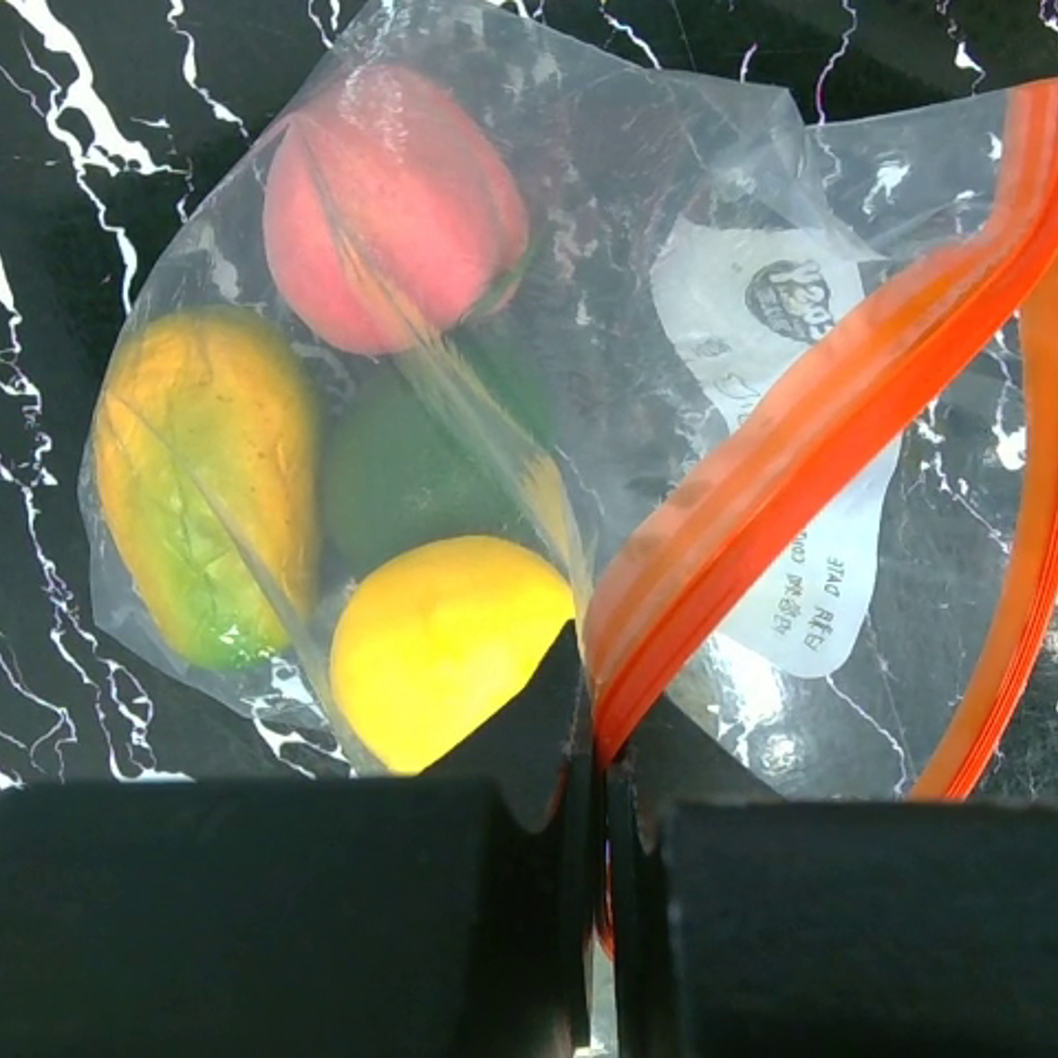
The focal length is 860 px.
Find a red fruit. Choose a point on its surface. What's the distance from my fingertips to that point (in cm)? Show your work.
Where the fingertips would meet: at (604, 648), depth ≈ 14.9 cm
Red fruit: at (395, 208), depth ≈ 28.5 cm
Ahead = object depth − fingertip depth = 28.5 − 14.9 = 13.6 cm
Right of the fingertips ≈ -7.1 cm
Down from the fingertips ≈ -12.9 cm
Distance = √(ahead² + right² + down²) = √(13.6² + (-7.1)² + (-12.9)²) = 20.0 cm
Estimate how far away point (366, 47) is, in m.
0.280
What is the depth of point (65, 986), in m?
0.030
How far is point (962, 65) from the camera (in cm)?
29.8
